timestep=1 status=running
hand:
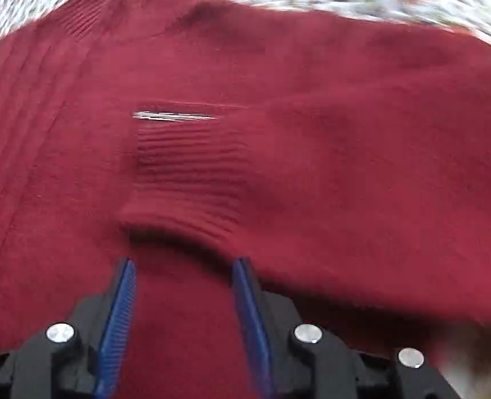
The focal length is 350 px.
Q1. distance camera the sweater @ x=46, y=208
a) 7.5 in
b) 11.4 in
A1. a) 7.5 in

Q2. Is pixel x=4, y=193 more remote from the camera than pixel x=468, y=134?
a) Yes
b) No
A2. a) Yes

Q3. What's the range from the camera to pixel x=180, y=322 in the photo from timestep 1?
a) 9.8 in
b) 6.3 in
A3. b) 6.3 in

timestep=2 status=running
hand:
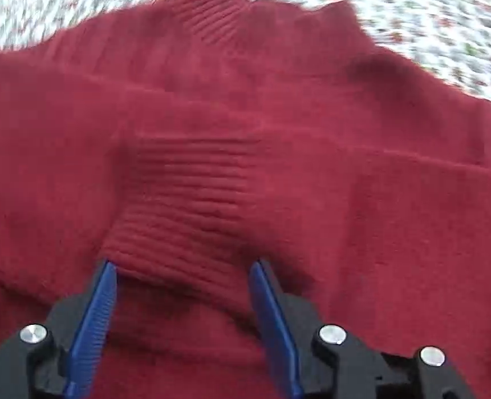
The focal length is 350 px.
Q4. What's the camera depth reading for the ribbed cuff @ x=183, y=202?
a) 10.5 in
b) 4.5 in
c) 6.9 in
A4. c) 6.9 in

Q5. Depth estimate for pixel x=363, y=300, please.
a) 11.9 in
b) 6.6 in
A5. b) 6.6 in

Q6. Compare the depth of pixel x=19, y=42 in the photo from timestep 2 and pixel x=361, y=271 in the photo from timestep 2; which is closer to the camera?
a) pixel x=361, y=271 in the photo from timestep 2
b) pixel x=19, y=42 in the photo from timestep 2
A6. a) pixel x=361, y=271 in the photo from timestep 2

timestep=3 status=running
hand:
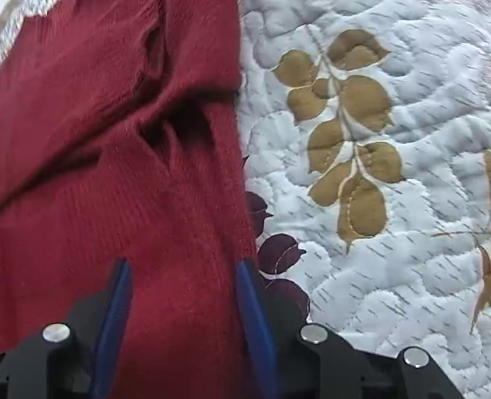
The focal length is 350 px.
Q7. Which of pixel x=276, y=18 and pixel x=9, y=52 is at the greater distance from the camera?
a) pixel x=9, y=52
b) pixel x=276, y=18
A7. a) pixel x=9, y=52

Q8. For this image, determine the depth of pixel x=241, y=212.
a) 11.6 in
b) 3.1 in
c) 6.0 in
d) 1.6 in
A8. c) 6.0 in

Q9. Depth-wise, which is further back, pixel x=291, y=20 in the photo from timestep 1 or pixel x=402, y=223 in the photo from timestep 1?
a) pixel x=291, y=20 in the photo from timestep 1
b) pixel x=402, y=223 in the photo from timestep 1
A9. a) pixel x=291, y=20 in the photo from timestep 1

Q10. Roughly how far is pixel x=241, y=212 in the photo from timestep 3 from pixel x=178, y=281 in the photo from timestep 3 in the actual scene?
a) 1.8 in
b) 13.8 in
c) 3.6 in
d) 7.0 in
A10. a) 1.8 in

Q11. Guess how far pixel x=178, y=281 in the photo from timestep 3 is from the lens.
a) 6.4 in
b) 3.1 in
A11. a) 6.4 in

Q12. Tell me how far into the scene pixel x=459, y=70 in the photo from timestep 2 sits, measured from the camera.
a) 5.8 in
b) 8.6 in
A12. b) 8.6 in

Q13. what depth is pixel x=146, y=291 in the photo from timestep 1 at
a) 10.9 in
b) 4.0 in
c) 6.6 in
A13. c) 6.6 in

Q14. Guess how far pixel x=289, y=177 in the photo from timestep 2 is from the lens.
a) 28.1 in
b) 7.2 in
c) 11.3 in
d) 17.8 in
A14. b) 7.2 in

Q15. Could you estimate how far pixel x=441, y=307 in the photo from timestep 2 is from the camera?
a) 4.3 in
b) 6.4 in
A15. b) 6.4 in

